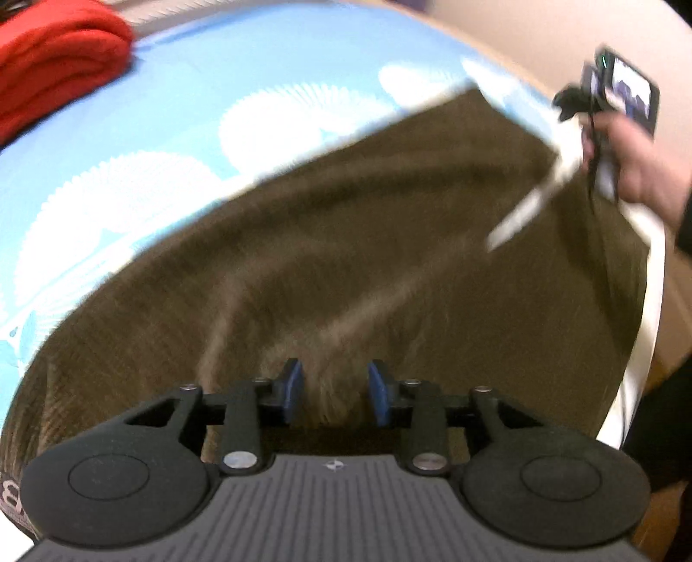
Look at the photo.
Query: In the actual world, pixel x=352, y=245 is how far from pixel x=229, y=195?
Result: Estimated: 14.2 cm.
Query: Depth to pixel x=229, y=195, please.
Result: 31.2 cm from the camera.
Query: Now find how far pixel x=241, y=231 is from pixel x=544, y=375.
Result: Just about 30.4 cm.
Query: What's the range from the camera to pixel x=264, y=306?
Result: Looks like 23.5 cm.
